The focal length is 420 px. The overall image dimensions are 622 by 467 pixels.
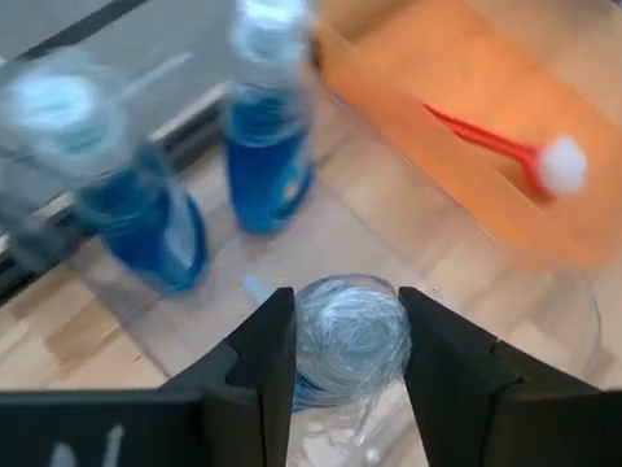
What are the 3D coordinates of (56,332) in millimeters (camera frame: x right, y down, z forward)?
(-162, 63, 265)

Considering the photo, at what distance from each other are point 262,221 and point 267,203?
27 millimetres

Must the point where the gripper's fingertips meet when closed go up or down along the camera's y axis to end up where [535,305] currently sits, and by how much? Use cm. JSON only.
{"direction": "down", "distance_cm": 3.2}

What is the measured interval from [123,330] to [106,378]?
0.03 metres

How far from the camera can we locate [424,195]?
32.1cm

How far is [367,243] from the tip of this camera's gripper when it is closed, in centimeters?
19.8

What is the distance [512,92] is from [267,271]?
0.26m

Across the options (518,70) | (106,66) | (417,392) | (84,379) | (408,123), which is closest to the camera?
(417,392)

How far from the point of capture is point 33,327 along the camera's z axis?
0.26 metres

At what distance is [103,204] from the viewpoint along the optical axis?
16.2 centimetres

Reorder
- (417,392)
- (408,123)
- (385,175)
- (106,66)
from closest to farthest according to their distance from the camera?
1. (417,392)
2. (408,123)
3. (385,175)
4. (106,66)

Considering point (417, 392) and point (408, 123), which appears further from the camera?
point (408, 123)

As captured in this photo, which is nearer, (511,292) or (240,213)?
(240,213)

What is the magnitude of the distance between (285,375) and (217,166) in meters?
0.25

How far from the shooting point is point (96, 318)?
0.884 feet

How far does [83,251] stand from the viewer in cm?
28.1

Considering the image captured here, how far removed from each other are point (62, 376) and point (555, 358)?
1.069 ft

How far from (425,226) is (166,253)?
189 mm

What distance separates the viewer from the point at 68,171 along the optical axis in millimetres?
146

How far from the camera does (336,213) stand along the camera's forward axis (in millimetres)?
309

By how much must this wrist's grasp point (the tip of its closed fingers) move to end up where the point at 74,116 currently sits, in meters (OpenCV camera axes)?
(-0.085, -0.057, 0.023)

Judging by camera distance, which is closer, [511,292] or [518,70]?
[511,292]

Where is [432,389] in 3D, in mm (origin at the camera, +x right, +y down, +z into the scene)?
(23, 30, 80)

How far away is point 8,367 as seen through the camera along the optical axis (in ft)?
0.84

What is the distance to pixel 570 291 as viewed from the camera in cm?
30.6

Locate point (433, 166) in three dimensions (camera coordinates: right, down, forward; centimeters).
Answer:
(9.1, -4.9, 31.1)

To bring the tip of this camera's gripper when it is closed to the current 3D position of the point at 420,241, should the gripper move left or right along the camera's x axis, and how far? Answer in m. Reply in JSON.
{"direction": "right", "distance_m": 0.070}
